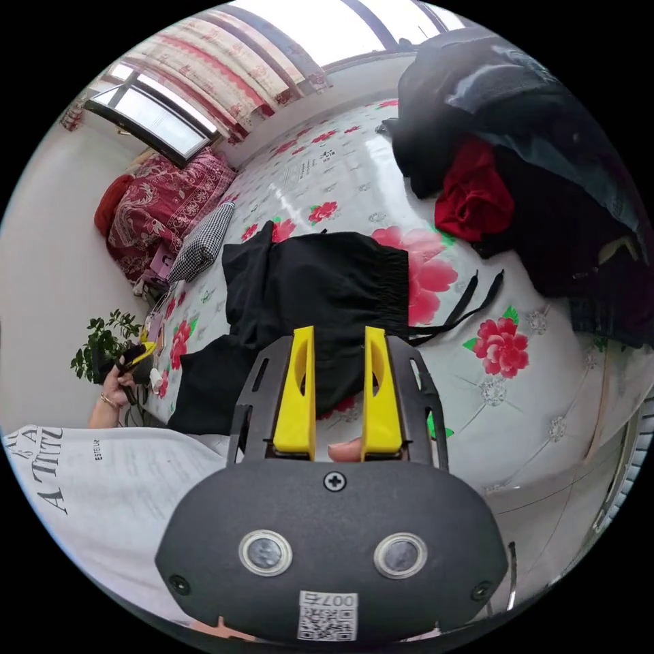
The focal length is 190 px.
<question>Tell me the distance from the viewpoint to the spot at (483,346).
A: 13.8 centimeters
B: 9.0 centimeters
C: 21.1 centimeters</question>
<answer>C</answer>
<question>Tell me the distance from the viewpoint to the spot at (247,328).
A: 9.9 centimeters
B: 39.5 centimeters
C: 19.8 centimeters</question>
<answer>B</answer>
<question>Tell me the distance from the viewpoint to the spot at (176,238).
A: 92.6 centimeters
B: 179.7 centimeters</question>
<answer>A</answer>
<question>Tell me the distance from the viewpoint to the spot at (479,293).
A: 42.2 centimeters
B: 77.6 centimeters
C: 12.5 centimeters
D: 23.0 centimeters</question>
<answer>D</answer>
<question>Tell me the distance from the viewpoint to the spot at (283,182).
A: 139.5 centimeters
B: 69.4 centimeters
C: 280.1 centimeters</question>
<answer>B</answer>
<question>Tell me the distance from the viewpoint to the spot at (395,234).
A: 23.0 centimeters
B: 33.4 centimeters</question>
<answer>B</answer>
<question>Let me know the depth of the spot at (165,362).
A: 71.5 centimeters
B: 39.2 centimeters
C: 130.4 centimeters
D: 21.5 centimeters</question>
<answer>A</answer>
